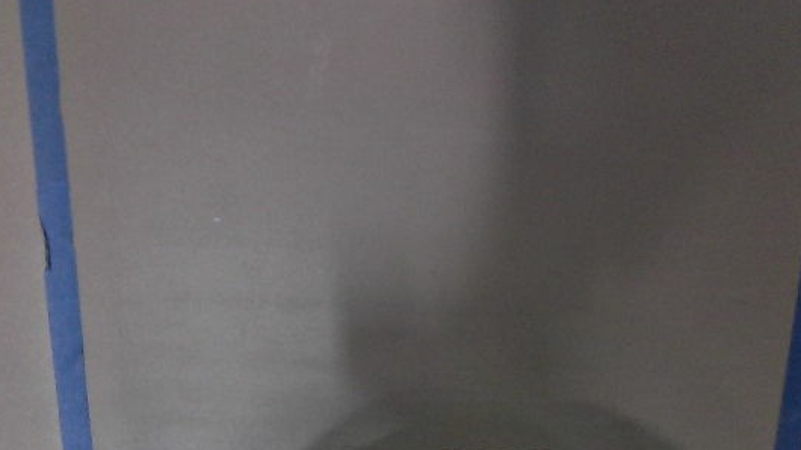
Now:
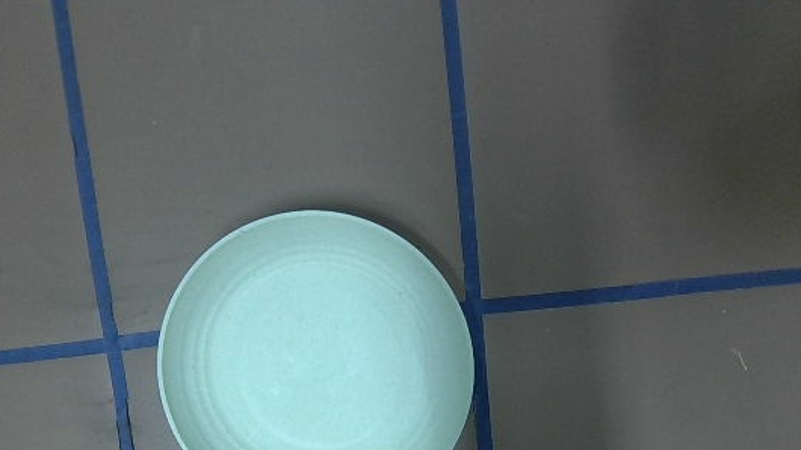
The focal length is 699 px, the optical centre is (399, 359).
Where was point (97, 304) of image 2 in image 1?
out of view
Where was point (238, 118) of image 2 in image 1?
[388, 235]
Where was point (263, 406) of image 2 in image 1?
out of view
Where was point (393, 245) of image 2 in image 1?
out of view
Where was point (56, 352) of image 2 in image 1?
out of view
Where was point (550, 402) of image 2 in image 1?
out of view
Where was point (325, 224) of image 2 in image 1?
out of view
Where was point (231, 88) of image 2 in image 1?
[384, 174]
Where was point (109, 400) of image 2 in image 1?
out of view
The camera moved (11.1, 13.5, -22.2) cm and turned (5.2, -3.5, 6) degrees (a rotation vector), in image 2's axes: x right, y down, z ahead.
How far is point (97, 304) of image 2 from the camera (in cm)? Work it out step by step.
In image 1: out of view, so can't triangulate
Depth ~ 46.8 cm
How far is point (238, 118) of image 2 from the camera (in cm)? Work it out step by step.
In image 1: (388, 235)
Lens distortion: small
Corrected for the turn = (388, 235) rotated by (-5.2, 3.5, -6) degrees = (421, 299)
Shift in x = 421 - 238 = 183 px
Pixels from centre = 421 - 399 = 22 px
Depth = (focal length * move right - pixels from centre * move ahead) / shift = (699 * 11.1 - 22 * (-22.2)) / 183 = (7758.9 - (-488.4)) / 183 = 8247.3 / 183 = 45.1 cm
